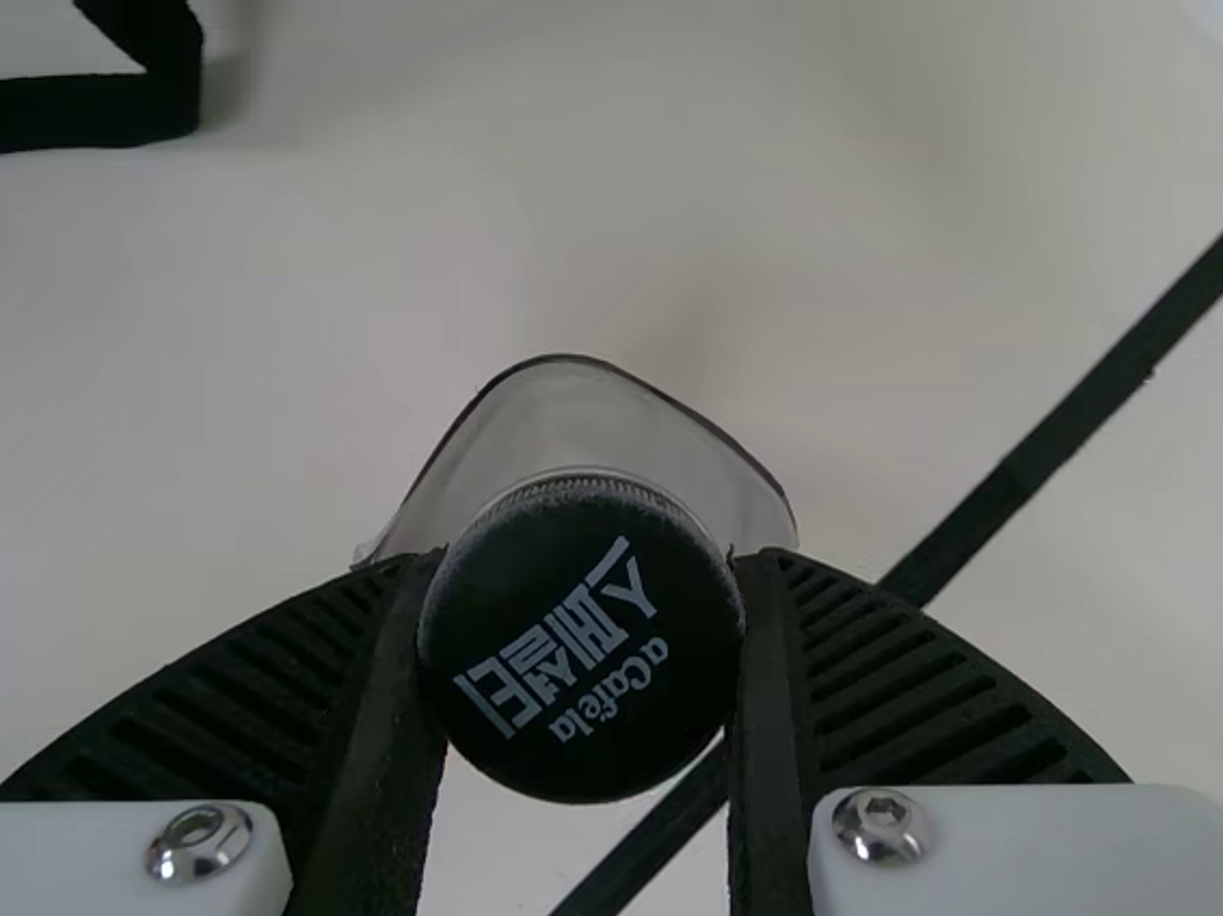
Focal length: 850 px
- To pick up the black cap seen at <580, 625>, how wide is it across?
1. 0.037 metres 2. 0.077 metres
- 1. 0.037 metres
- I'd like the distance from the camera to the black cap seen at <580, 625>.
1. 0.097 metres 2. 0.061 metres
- 1. 0.097 metres
